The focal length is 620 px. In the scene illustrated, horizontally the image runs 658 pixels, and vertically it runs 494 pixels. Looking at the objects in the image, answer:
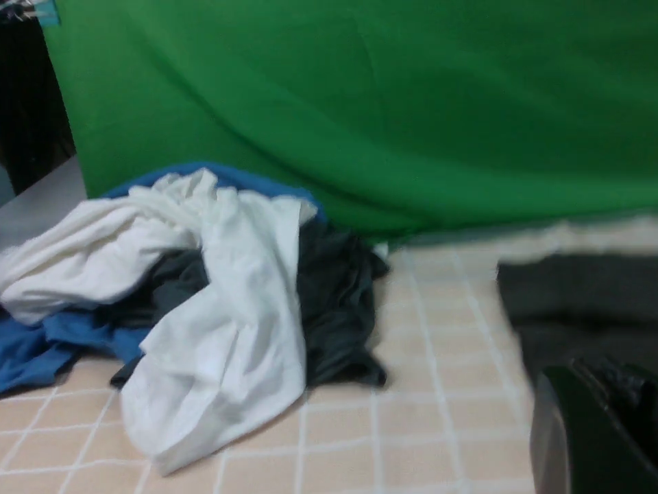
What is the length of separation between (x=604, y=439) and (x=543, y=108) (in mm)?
593

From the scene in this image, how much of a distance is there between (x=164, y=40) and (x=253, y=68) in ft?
0.306

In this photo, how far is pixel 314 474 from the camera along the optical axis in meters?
0.367

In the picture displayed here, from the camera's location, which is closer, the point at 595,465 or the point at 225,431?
the point at 595,465

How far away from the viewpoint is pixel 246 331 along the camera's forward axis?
44.4cm

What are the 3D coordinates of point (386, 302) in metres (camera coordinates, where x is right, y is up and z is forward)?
(0.051, -0.048, 0.540)

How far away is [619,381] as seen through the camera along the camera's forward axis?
0.103m

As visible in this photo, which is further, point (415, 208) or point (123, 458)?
point (415, 208)

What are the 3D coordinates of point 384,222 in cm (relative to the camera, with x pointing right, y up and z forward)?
(6.0, 2.6, 66.5)

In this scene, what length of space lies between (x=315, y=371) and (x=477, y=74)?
0.345 m

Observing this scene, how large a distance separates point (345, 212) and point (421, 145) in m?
0.107

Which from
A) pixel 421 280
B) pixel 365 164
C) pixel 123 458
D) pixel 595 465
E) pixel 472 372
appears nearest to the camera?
pixel 595 465

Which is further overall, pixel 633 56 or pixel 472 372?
pixel 633 56

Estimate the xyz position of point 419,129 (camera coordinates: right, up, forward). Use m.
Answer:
(0.094, 0.121, 0.636)

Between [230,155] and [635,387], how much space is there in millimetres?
593

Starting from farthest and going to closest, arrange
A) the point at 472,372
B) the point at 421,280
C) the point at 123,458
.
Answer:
the point at 421,280 → the point at 472,372 → the point at 123,458

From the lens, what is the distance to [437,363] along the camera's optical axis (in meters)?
0.454

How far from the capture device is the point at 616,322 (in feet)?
1.550

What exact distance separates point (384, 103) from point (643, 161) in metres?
0.279

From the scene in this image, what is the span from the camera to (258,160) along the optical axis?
655 mm

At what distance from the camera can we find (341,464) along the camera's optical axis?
372 millimetres

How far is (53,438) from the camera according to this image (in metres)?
0.417

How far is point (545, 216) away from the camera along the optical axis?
25.77 inches
